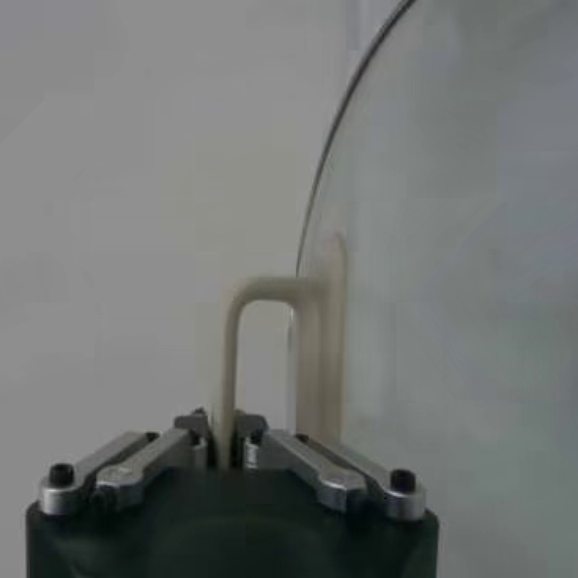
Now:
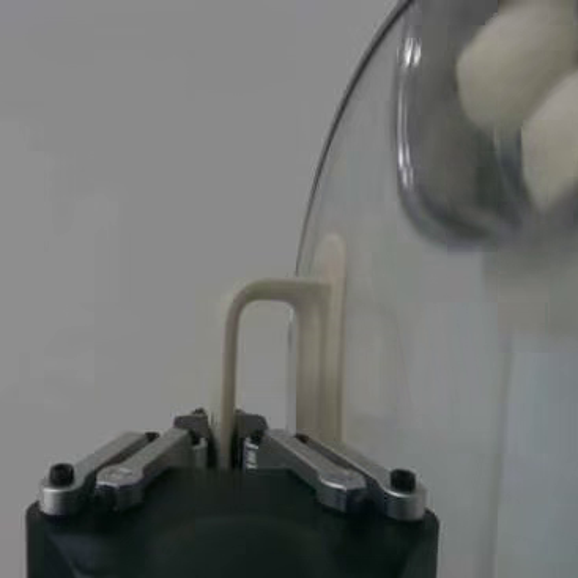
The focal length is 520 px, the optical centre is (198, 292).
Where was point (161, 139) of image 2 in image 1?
out of view
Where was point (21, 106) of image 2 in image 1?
out of view
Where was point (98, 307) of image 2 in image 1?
out of view
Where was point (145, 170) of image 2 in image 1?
out of view
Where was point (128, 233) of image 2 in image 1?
out of view
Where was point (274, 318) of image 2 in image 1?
[107, 133]
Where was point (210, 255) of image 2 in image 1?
[34, 74]
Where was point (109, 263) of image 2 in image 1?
out of view
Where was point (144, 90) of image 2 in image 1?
out of view
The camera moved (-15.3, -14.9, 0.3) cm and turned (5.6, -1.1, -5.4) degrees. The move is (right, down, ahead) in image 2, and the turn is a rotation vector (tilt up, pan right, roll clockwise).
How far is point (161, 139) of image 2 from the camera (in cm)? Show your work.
In image 1: out of view, so can't triangulate
Depth by eye ≈ 55.8 cm
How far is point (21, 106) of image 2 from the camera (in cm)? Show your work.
In image 1: out of view, so can't triangulate
Depth by eye ≈ 55.6 cm
